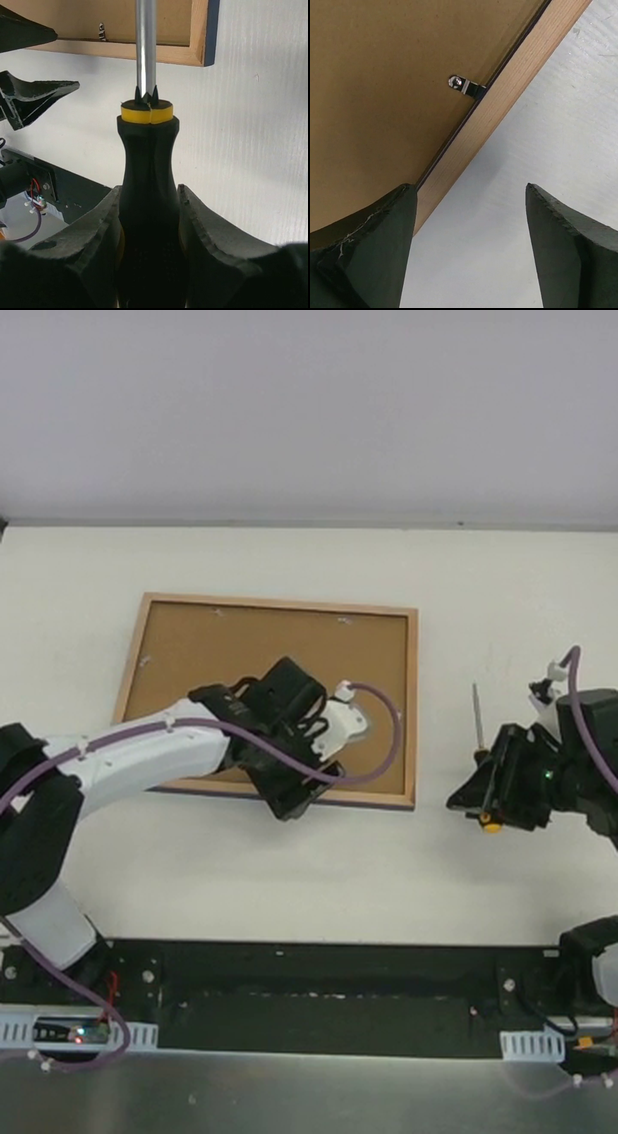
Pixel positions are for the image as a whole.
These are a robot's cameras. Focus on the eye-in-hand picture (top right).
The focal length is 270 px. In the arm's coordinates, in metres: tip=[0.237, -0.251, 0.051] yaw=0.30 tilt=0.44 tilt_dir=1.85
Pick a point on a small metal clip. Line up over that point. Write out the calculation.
Small metal clip: pixel (464, 86)
Spot straight below the gripper: (470, 163)
Error right in the image ≈ -0.003 m
Error up in the image ≈ 0.049 m
Image right, in the arm's axes = (cos(yaw), sin(yaw)) = (cos(0.30), sin(0.30)) = (0.955, 0.296)
Image up, in the arm's axes = (-sin(yaw), cos(yaw)) = (-0.296, 0.955)
Move = error right · image right + error up · image up = -0.003 · (0.955, 0.296) + 0.049 · (-0.296, 0.955) = (-0.017, 0.046) m
Target = tip + move = (0.237, -0.251) + (-0.017, 0.046) = (0.220, -0.205) m
Distance to move = √((-0.017)² + 0.046²) = 0.049 m
Lined up to begin with (within 0.02 m)? 0.049 ≥ 0.02, so no
